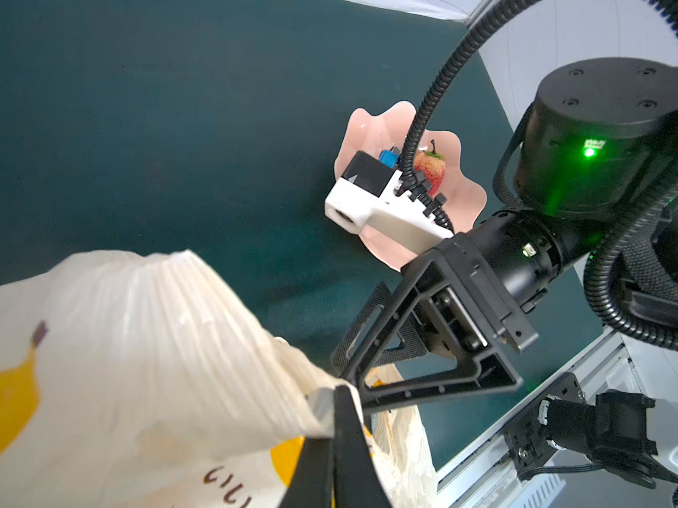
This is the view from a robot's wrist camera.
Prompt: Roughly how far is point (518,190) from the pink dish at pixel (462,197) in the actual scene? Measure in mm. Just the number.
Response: 292

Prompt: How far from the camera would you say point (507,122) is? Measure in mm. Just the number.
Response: 634

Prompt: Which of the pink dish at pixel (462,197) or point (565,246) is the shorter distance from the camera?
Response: point (565,246)

